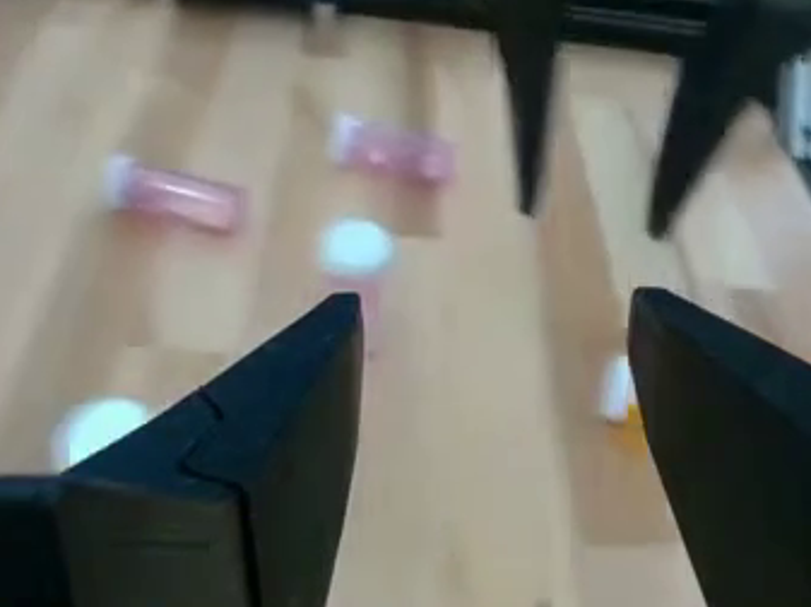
Q1. How far left/right must the TCP travel to sit in line with the pink bottle located at (179, 196)?
A1. Left by 12.8 centimeters.

Q2. Does the TCP fall short of the pink bottle located at (179, 196) after 50 centimeters along its heading? (Y/N)
A2. N.

